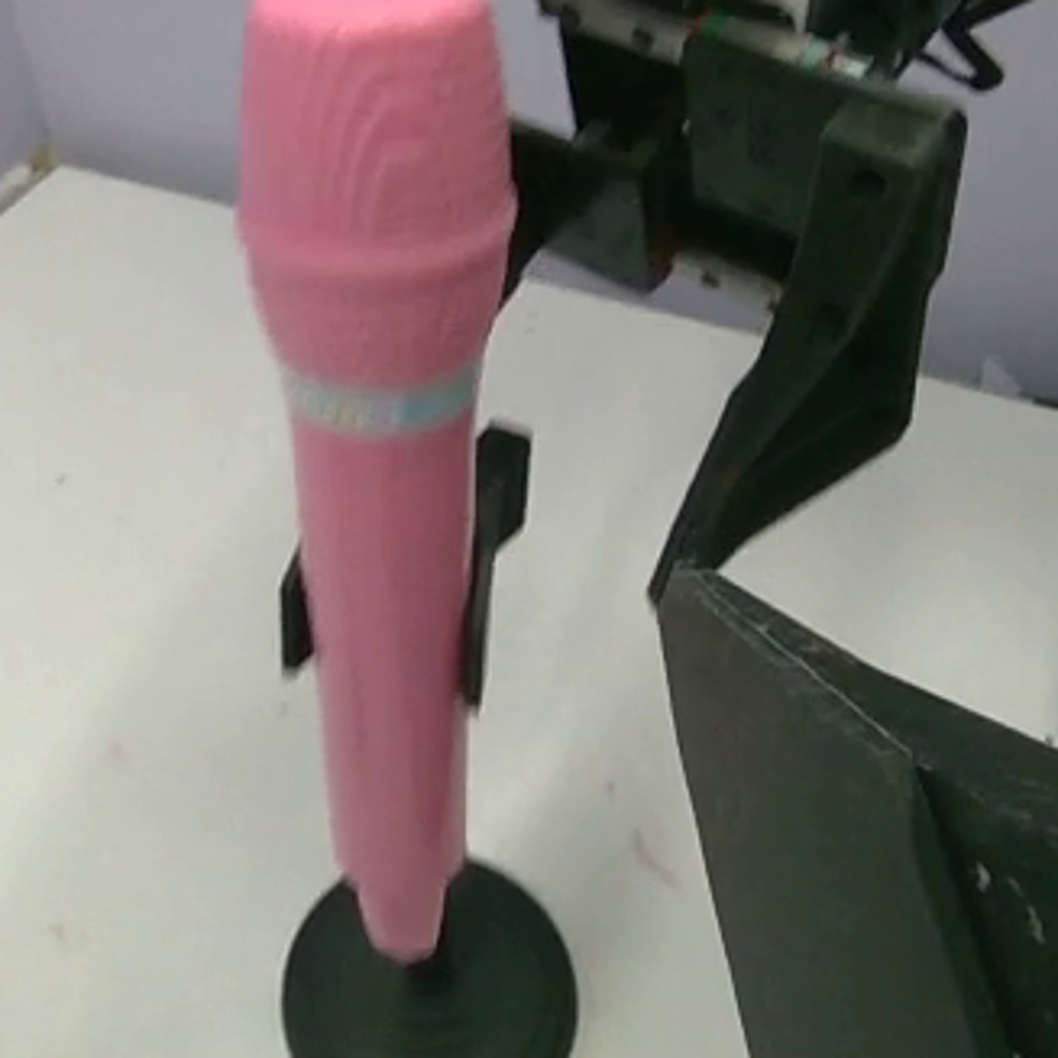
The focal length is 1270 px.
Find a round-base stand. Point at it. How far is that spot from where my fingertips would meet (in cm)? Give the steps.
Where the fingertips would meet: pixel (300, 605), depth ≈ 14.9 cm
Round-base stand: pixel (435, 1053), depth ≈ 44.8 cm
Ahead = object depth - fingertip depth = 44.8 - 14.9 = 29.9 cm
Right of the fingertips ≈ 3.5 cm
Down from the fingertips ≈ 19.7 cm
Distance = sqrt(ahead^2 + right^2 + down^2) = sqrt(29.9^2 + 3.5^2 + 19.7^2) = 36.0 cm
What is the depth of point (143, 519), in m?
0.66
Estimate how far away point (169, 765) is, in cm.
55.6
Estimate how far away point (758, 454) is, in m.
0.28
